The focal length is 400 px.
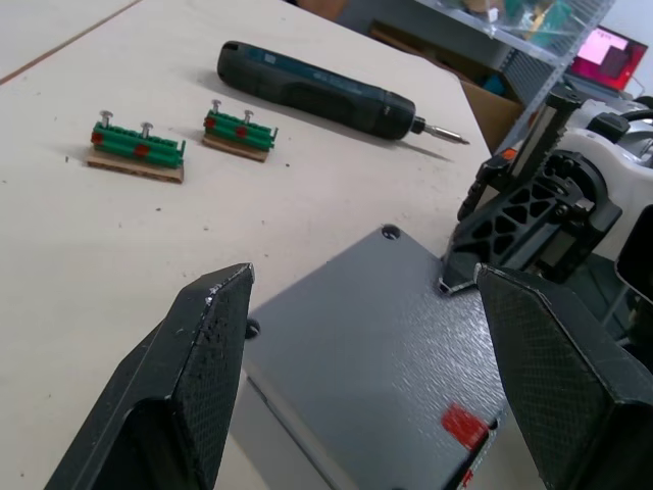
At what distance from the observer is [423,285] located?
141 millimetres

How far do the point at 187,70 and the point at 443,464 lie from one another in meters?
0.339

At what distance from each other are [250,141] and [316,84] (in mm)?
89

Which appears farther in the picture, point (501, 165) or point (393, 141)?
point (393, 141)

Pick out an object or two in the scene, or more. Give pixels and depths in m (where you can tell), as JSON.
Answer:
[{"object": "electric screwdriver", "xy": [317, 91], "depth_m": 0.328}, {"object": "tabletop", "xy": [61, 265]}, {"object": "lid", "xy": [388, 338], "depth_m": 0.125}]

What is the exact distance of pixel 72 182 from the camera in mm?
209

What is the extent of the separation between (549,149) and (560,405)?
0.137 meters

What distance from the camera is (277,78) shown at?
317 millimetres

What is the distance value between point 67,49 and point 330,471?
1.099ft

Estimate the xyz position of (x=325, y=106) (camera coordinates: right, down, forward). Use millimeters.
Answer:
(-3, -114, 337)

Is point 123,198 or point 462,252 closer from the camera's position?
point 462,252

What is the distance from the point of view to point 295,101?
332 millimetres

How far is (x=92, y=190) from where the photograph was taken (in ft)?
0.686

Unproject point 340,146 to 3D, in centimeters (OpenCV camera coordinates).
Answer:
(0.9, -8.0, 33.5)

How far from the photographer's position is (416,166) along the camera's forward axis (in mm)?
360

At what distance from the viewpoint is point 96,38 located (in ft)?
1.039

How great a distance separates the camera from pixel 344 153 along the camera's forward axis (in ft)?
1.081

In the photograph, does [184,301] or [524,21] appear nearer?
[184,301]
